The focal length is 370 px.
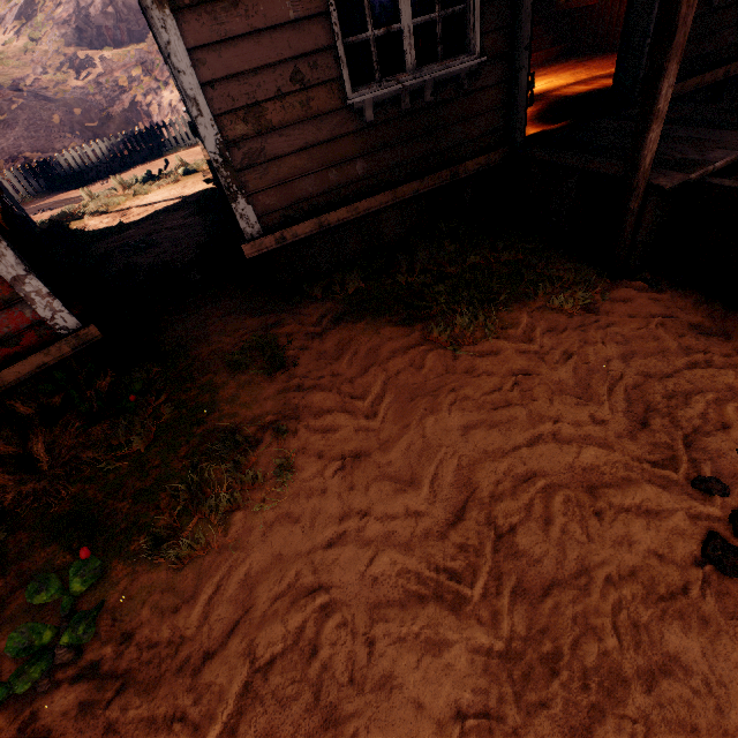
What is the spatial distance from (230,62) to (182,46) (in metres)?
0.34

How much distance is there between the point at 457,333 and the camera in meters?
3.20

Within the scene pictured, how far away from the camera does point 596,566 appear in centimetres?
189

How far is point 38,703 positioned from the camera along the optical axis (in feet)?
6.02

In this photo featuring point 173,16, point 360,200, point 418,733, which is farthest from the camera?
point 360,200

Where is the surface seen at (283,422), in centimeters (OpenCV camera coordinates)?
(-67, 42, 287)

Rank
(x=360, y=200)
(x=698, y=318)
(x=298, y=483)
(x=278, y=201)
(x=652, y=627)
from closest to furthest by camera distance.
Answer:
1. (x=652, y=627)
2. (x=298, y=483)
3. (x=698, y=318)
4. (x=278, y=201)
5. (x=360, y=200)

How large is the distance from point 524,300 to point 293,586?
2.89 meters

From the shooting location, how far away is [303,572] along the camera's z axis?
204 cm

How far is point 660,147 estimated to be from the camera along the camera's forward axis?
11.0 ft

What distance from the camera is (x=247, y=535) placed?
7.38ft

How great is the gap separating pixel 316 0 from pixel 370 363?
2924mm

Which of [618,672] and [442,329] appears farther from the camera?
[442,329]

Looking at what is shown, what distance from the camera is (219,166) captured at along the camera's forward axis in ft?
10.8

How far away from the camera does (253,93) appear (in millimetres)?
3105

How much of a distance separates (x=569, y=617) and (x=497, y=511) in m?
0.55

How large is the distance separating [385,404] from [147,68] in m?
24.6

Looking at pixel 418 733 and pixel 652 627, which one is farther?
pixel 652 627

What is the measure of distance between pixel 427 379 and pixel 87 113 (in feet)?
71.9

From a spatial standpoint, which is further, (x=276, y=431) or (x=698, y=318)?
(x=698, y=318)

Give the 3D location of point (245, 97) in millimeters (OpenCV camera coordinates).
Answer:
(-1041, -2280, 3098)

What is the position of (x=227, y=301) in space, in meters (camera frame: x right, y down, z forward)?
(-1.74, -0.83, 4.54)

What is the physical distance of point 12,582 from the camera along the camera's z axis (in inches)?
93.0
